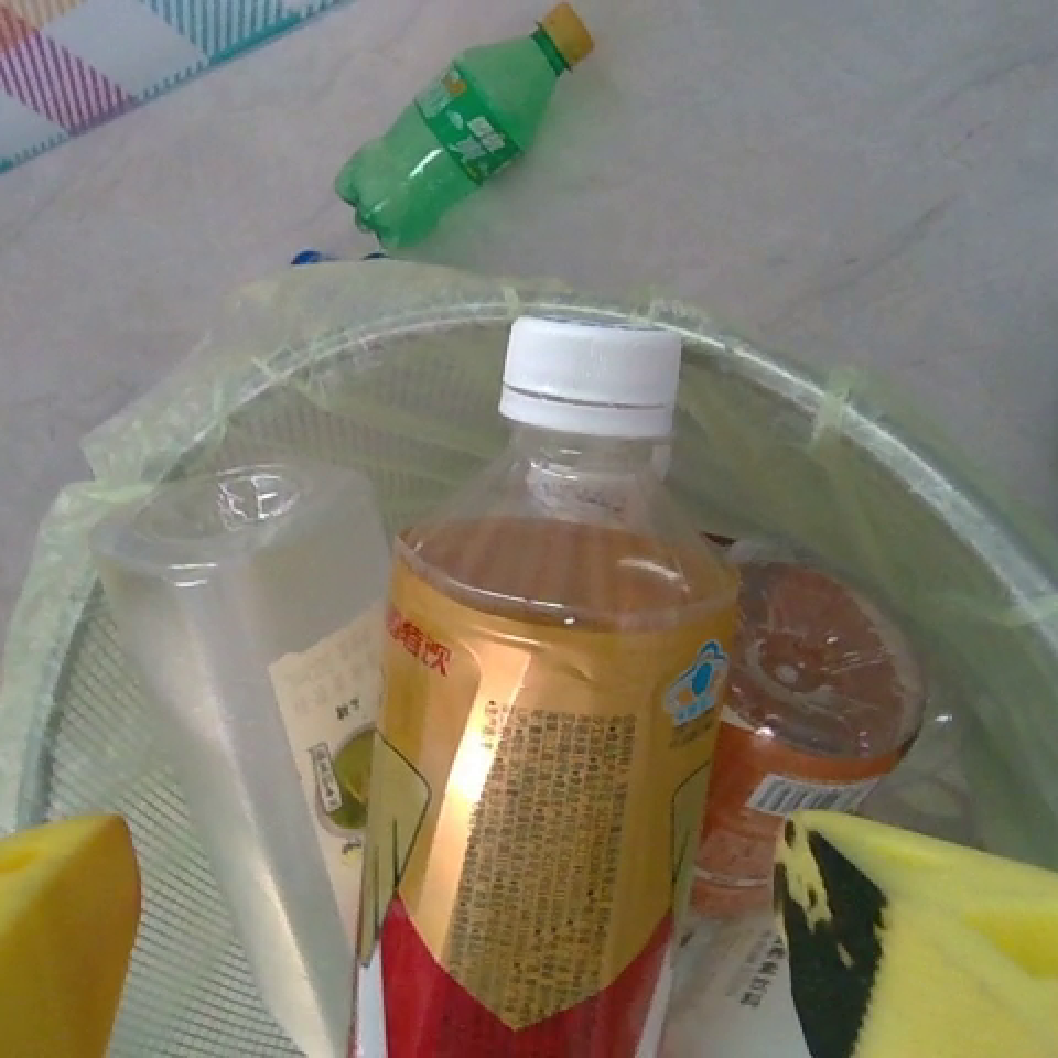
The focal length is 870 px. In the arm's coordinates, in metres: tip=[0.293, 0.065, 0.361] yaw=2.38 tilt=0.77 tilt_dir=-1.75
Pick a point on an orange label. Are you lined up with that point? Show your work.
Orange label: pixel (741, 834)
Where the gripper would land if it went straight down: (616, 793)
Gap right in the picture ≈ 0.008 m
Gap up in the picture ≈ -0.017 m
Picture right, in the arm's axes = (cos(yaw), sin(yaw)) = (cos(2.38), sin(2.38)) = (-0.724, 0.690)
Picture up, in the arm's axes = (-sin(yaw), cos(yaw)) = (-0.690, -0.724)
Move = gap right · picture right + gap up · picture up = 0.008 · (-0.724, 0.690) + (-0.017) · (-0.690, -0.724) = (0.006, 0.018) m
New position = tip + move = (0.293, 0.065) + (0.006, 0.018) = (0.299, 0.083) m
Length of the move = √(0.006² + 0.018²) = 0.019 m
Lined up (within 0.02 m)? 0.019 < 0.02, so yes
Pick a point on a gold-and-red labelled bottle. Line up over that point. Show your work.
Gold-and-red labelled bottle: pixel (560, 750)
Where the gripper would land if it went straight down: (616, 793)
Gap right in the picture ≈ -0.007 m
Gap up in the picture ≈ 0.007 m
Picture right, in the arm's axes = (cos(yaw), sin(yaw)) = (cos(2.38), sin(2.38)) = (-0.724, 0.690)
Picture up, in the arm's axes = (-sin(yaw), cos(yaw)) = (-0.690, -0.724)
Move = gap right · picture right + gap up · picture up = -0.007 · (-0.724, 0.690) + 0.007 · (-0.690, -0.724) = (0.000, -0.010) m
New position = tip + move = (0.293, 0.065) + (0.000, -0.010) = (0.293, 0.055) m
Length of the move = √(0.000² + (-0.010)²) = 0.010 m
Lined up to begin with (within 0.02 m)? 0.010 < 0.02, so yes
